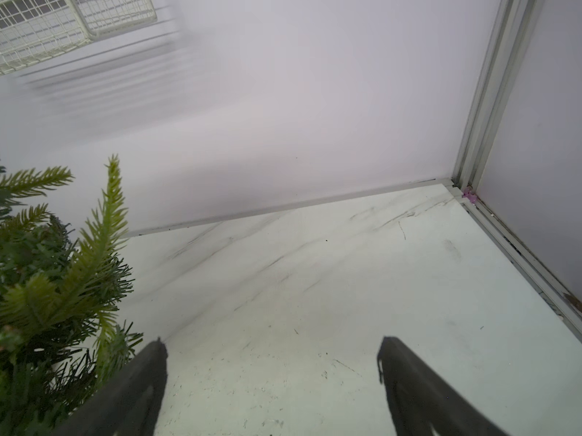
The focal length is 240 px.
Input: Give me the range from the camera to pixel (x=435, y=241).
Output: 386 mm.
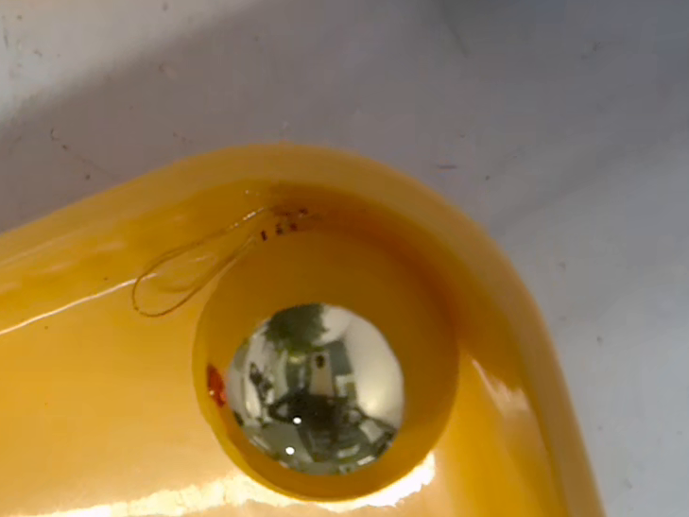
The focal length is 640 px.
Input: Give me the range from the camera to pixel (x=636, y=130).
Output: 181 mm.
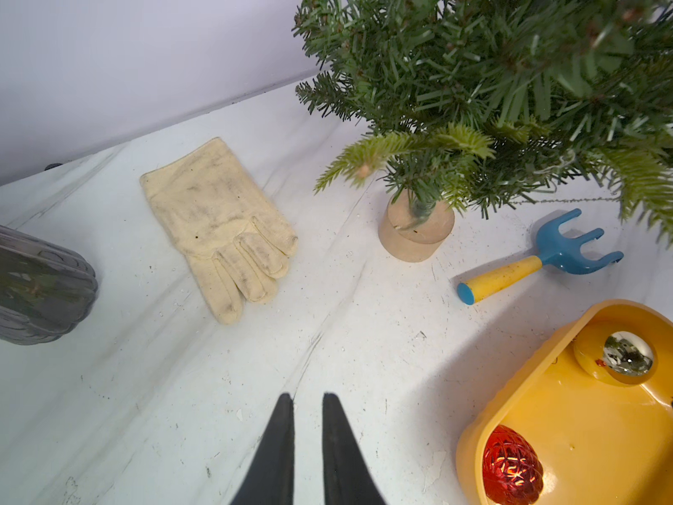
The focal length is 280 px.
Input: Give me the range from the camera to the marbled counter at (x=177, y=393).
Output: 288 mm.
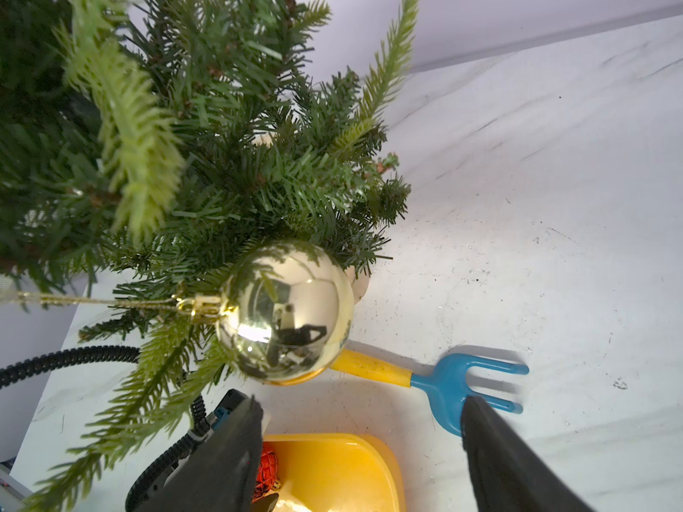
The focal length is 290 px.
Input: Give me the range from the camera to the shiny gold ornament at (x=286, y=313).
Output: 114 mm.
